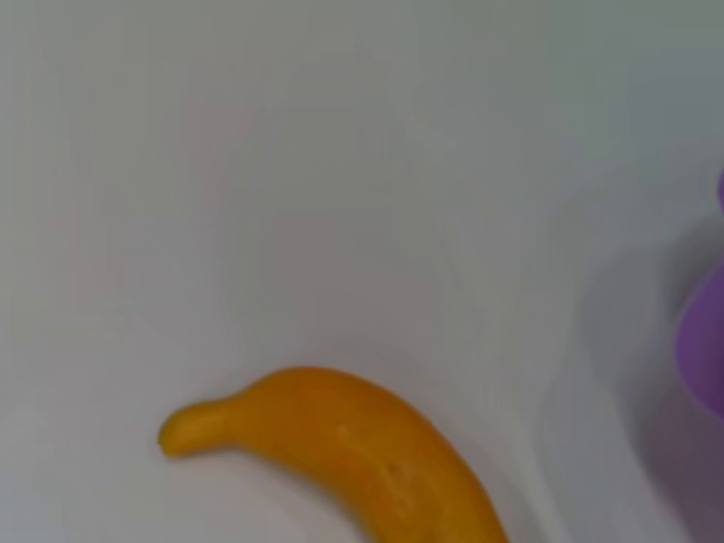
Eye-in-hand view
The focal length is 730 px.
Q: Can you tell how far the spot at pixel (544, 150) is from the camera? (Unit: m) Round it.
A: 0.32
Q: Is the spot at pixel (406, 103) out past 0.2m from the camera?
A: Yes
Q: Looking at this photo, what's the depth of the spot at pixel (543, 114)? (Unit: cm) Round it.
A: 33
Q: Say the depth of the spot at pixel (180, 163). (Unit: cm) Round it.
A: 32
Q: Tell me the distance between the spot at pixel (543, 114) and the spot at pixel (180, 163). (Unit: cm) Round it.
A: 16
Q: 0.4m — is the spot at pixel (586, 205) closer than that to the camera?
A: Yes
